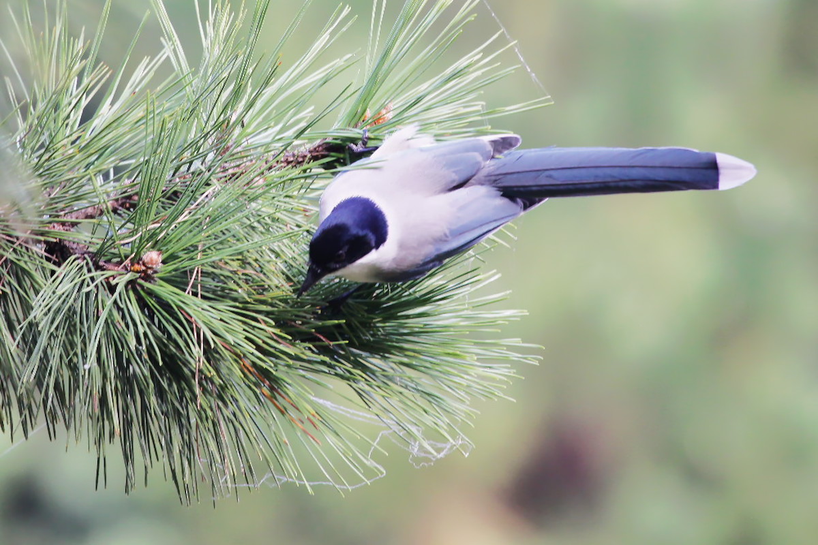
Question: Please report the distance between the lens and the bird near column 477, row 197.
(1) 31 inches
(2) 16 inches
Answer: (1) 31 inches

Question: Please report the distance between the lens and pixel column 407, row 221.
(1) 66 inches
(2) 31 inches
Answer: (2) 31 inches

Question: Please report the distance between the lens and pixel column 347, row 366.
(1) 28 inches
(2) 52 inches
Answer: (1) 28 inches

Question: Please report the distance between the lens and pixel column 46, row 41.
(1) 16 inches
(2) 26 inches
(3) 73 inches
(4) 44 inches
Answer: (2) 26 inches

